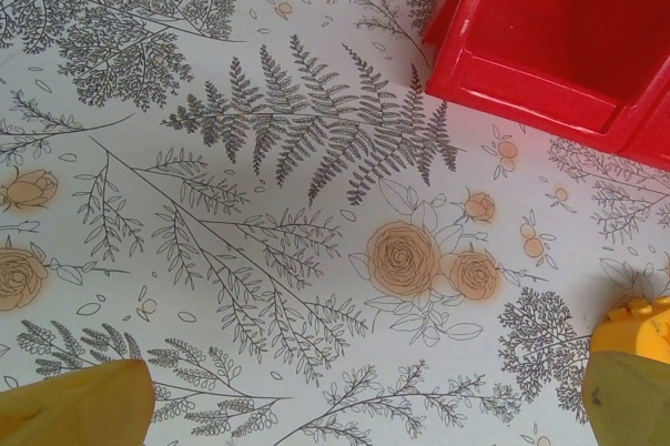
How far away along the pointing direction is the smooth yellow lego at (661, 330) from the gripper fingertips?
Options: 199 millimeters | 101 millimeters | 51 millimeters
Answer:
101 millimeters
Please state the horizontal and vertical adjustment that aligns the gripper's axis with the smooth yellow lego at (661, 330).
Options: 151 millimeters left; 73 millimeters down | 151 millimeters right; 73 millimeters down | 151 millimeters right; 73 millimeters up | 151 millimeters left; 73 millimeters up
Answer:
151 millimeters right; 73 millimeters down
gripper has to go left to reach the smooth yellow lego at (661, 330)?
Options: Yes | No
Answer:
No
